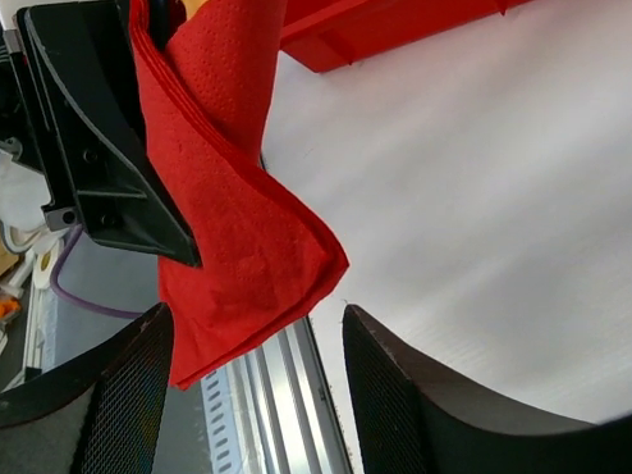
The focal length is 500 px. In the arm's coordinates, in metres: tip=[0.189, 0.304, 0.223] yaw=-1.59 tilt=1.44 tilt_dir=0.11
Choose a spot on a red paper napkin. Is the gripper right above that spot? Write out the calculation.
Red paper napkin: pixel (271, 259)
Going straight down, the gripper lands at: (290, 330)
Gap right in the picture ~ 0.007 m (measured in the arm's xy plane; from this camera angle, the point appears left of the landing spot)
Gap up in the picture ~ 0.016 m
Picture right, in the arm's axes = (cos(yaw), sin(yaw)) = (cos(-1.59), sin(-1.59)) = (-0.019, -1.000)
Picture up, in the arm's axes = (-sin(yaw), cos(yaw)) = (1.000, -0.019)
Move = gap right * picture right + gap up * picture up = 0.007 * (-0.019, -1.000) + 0.016 * (1.000, -0.019) = (0.016, -0.007) m
Target = tip + move = (0.189, 0.304) + (0.016, -0.007) = (0.205, 0.297) m
Length of the move = sqrt(0.016**2 + (-0.007)**2) = 0.017 m
Lined up (within 0.02 m)? 0.017 < 0.02, so yes
